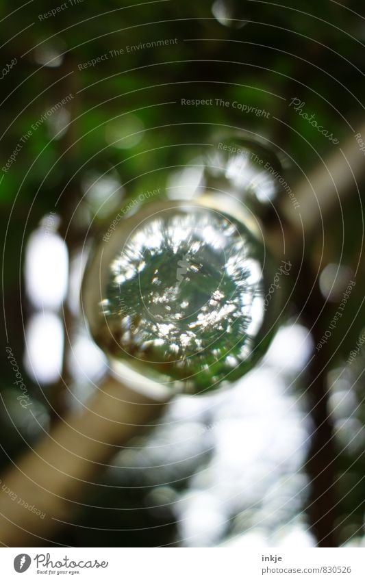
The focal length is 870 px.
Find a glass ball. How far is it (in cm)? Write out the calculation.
Location: (181, 295)
Edges: (175, 202), (186, 392)
Apparent size = √((186 − 175)² + (392 − 202)²) = 190 px
True size ≈ 3.4 cm
Depth = focal length × true size / apparent size = 870 × 3.4 / 190 = 15.6 cm
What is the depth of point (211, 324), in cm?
15.5
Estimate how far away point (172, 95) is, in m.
0.17
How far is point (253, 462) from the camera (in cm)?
17.0
